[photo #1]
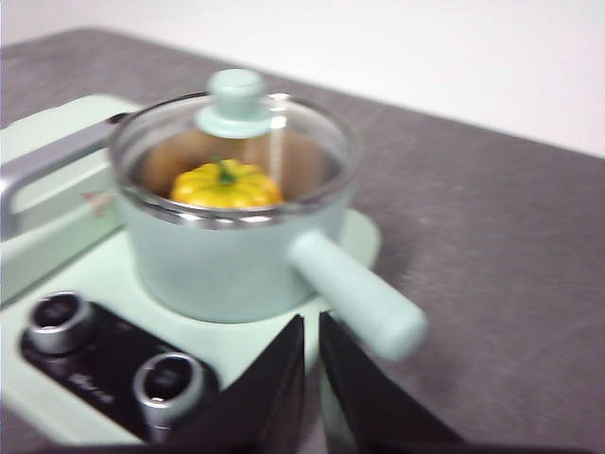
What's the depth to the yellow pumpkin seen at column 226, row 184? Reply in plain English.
Maybe 31.0 centimeters.
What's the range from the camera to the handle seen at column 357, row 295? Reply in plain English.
I'd say 21.8 centimeters.
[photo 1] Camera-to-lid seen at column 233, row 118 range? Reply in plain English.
It's about 25.7 centimeters away.
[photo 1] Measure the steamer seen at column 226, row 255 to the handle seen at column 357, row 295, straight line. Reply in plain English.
About 7.7 centimeters.
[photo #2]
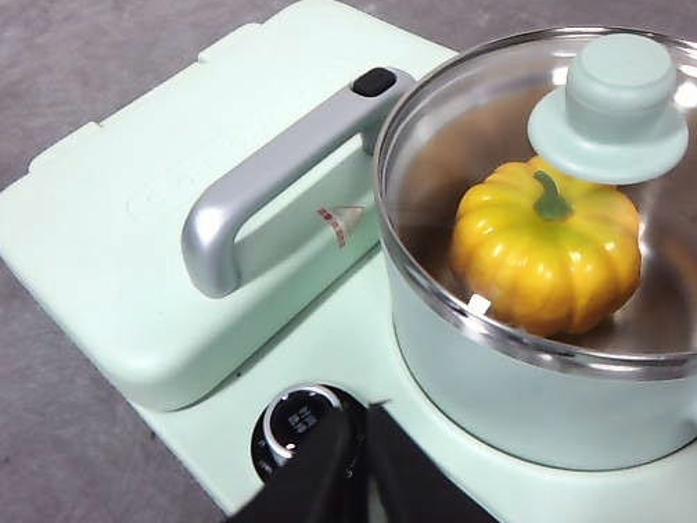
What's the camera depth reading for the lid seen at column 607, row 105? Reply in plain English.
About 18.7 centimeters.
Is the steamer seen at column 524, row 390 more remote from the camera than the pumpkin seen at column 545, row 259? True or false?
false
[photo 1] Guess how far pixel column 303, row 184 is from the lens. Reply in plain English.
33.0 centimeters, roughly.
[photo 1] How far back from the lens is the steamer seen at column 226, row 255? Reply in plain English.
About 23.9 centimeters from the camera.
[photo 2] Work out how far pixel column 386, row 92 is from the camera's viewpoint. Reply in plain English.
Maybe 29.1 centimeters.
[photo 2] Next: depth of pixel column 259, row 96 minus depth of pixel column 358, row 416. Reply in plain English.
9.6 centimeters farther.
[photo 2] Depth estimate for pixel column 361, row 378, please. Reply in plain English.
Looks like 28.2 centimeters.
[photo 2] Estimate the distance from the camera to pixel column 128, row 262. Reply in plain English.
I'd say 29.6 centimeters.
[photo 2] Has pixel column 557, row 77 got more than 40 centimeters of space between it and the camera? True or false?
false
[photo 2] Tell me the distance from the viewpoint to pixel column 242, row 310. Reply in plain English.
Looks like 27.7 centimeters.
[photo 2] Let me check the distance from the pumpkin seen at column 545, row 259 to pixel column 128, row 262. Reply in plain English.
Best guess: 18.8 centimeters.
